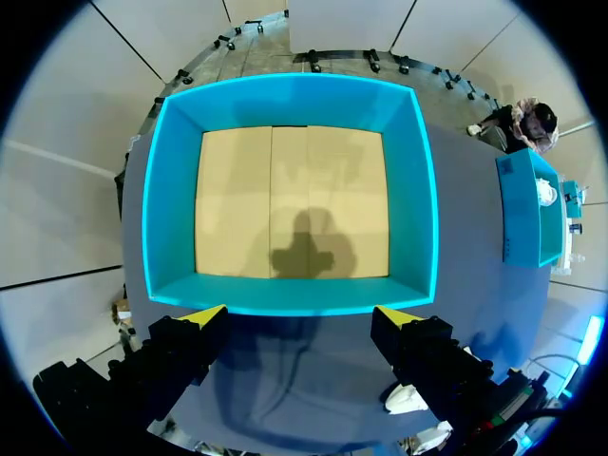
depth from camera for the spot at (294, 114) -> 300 millimeters
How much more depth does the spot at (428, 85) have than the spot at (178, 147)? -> 884 millimeters
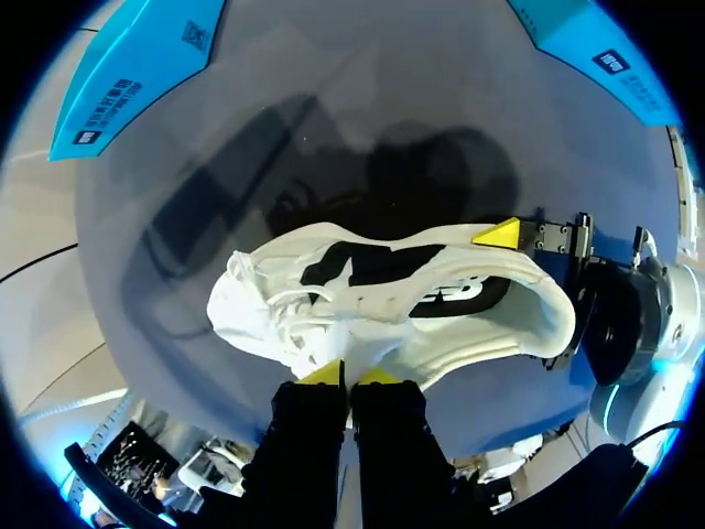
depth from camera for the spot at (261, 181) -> 200 millimeters
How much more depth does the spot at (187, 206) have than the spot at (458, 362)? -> 82 millimeters
